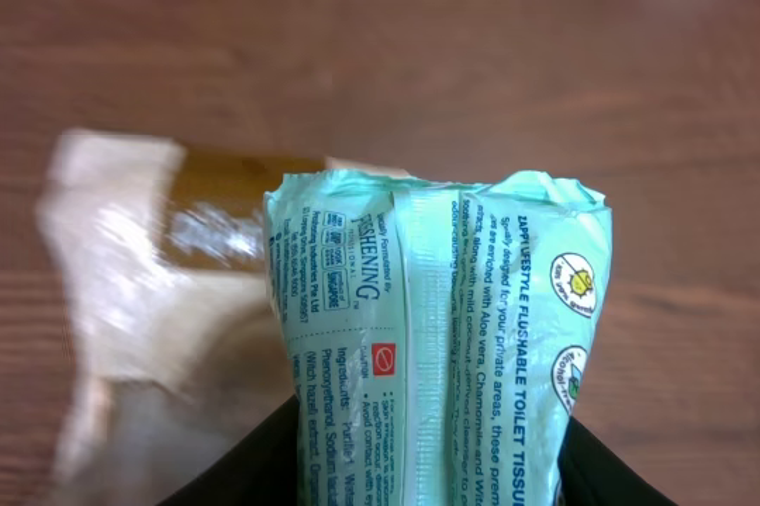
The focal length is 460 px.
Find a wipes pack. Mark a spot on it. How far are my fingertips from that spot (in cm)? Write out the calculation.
Where the fingertips would meet: pixel (419, 415), depth: about 9.5 cm
Wipes pack: pixel (439, 279), depth: about 6.9 cm
Ahead = object depth - fingertip depth = 6.9 - 9.5 = -2.6 cm
Right of the fingertips: about 0.3 cm
Down from the fingertips: about -3.0 cm
Distance = sqrt(ahead^2 + right^2 + down^2) = sqrt((-2.6)^2 + 0.3^2 + (-3.0)^2) = 4.0 cm
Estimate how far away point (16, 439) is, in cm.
18.0
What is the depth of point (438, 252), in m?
0.07
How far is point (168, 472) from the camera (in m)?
0.19
